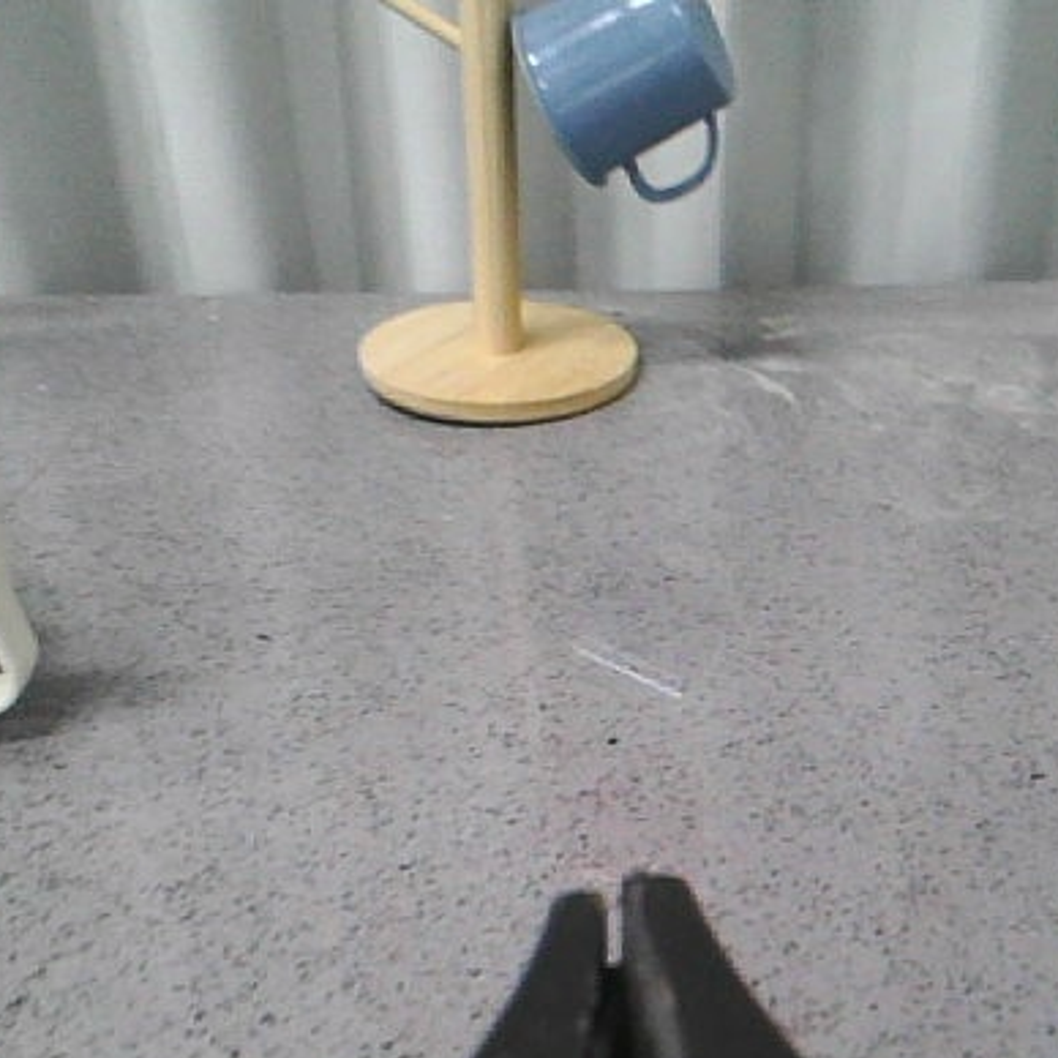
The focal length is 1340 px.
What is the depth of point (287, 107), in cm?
71.4
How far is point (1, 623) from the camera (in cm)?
36.4
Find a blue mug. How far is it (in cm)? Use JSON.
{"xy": [625, 74], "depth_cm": 51.8}
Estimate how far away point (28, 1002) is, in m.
0.30
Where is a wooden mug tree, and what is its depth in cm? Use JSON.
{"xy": [503, 355], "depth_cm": 60.6}
